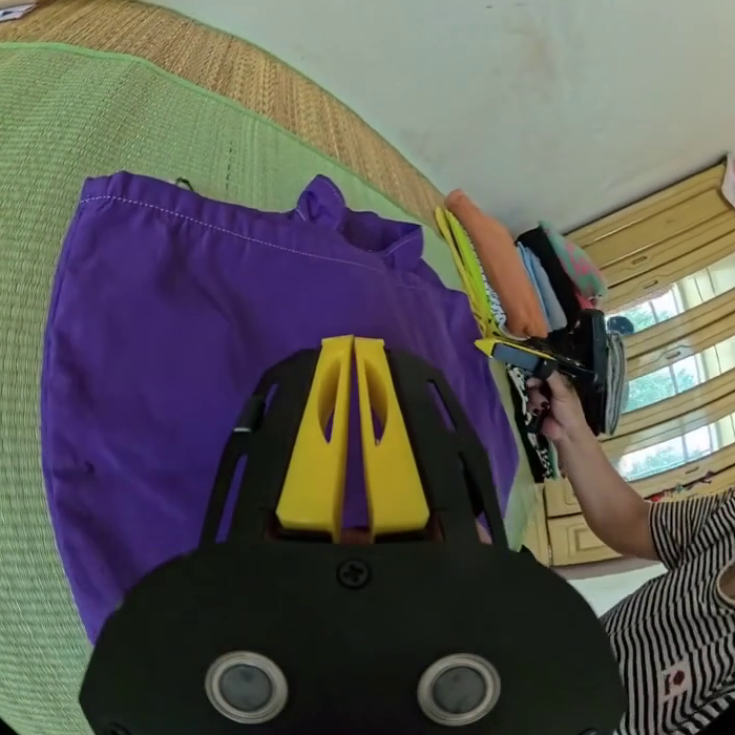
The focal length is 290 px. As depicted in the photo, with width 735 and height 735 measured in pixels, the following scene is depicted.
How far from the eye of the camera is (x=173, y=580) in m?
0.042

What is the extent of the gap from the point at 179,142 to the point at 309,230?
0.527 ft

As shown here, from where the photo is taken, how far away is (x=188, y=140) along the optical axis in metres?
0.199

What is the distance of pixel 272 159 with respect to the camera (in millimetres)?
284

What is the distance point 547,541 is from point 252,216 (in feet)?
6.462

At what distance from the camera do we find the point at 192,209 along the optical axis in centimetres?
17.5

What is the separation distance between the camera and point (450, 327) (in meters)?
0.479

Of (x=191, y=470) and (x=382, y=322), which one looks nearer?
(x=191, y=470)

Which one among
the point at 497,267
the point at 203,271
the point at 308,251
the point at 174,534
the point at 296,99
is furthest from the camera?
the point at 497,267

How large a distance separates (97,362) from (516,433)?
2.645ft

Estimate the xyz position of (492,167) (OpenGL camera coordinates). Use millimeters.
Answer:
(424, 649, -789)

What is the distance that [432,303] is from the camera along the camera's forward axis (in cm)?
43.4

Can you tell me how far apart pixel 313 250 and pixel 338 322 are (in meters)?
0.073

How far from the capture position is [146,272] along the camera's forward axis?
0.148 metres

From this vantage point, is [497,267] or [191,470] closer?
[191,470]

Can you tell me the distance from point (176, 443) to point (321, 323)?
0.501 ft

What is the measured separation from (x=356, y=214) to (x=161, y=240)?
0.922ft

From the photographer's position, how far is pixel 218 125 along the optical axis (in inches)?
9.10

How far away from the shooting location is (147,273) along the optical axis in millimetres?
148

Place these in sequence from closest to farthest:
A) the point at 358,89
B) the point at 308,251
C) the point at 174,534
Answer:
the point at 174,534 → the point at 308,251 → the point at 358,89

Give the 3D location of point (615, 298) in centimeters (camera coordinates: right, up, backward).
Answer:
(124.4, 32.0, -114.7)

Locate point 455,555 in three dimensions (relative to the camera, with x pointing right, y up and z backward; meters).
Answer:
(0.018, -0.038, -0.052)

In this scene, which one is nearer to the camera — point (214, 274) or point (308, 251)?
point (214, 274)
